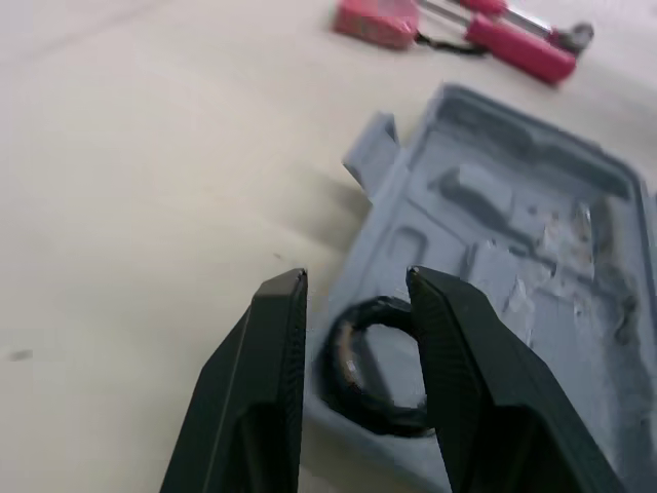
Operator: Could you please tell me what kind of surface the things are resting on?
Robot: A pale, off-white flat surface
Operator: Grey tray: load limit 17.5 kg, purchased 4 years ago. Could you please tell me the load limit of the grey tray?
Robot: The grey tray's load limit is 17.5 kg.
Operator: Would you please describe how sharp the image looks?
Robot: The image is rather soft and blurry overall.
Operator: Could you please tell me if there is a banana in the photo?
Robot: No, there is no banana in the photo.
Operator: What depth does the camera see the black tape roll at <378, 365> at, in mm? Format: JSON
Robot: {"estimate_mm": 121}
